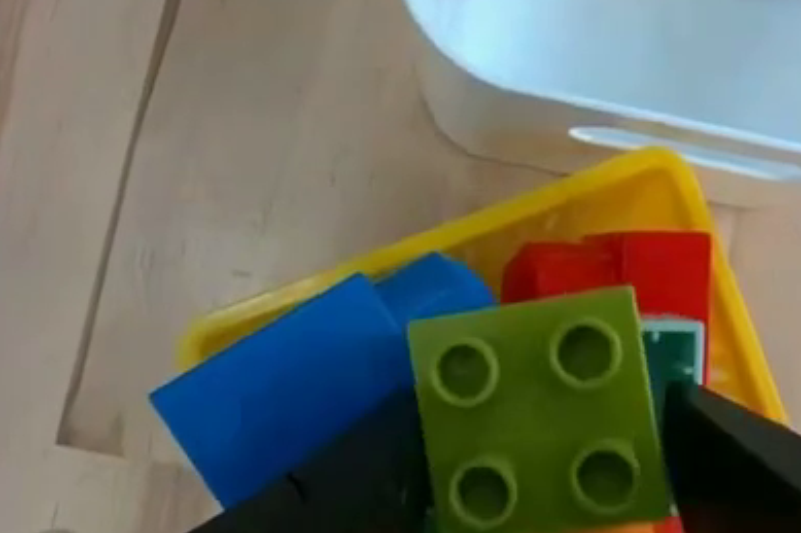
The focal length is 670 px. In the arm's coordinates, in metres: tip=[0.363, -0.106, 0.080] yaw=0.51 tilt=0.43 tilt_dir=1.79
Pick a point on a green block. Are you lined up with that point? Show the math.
Green block: pixel (530, 369)
Going straight down, the gripper lands at: (560, 420)
Error right in the image ≈ -0.009 m
Error up in the image ≈ 0.009 m
Image right, in the arm's axes = (cos(yaw), sin(yaw)) = (cos(0.51), sin(0.51)) = (0.873, 0.488)
Image up, in the arm's axes = (-sin(yaw), cos(yaw)) = (-0.488, 0.873)
Move = error right · image right + error up · image up = -0.009 · (0.873, 0.488) + 0.009 · (-0.488, 0.873) = (-0.012, 0.003) m
Goal = tip + move = (0.363, -0.106) + (-0.012, 0.003) = (0.351, -0.103) m
Distance to move = √((-0.012)² + 0.003²) = 0.012 m
Lined up (within 0.02 m)? 0.012 < 0.02, so yes
